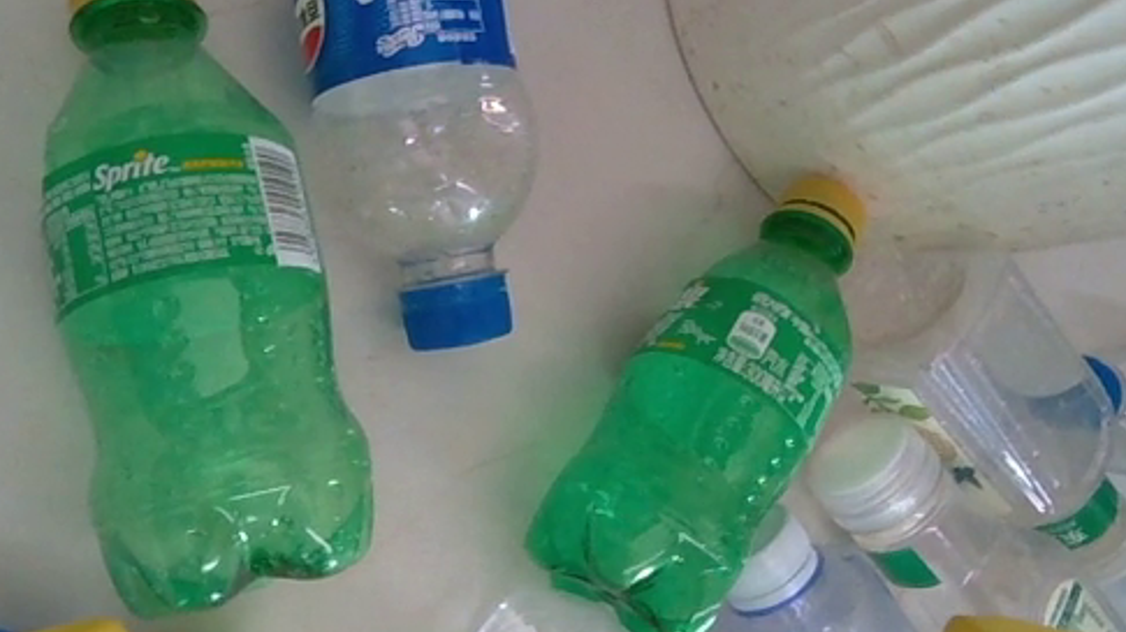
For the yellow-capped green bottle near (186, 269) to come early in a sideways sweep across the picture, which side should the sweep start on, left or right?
Left

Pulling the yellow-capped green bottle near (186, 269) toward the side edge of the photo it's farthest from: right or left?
Right

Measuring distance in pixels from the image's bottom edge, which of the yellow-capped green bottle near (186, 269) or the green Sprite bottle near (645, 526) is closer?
The green Sprite bottle

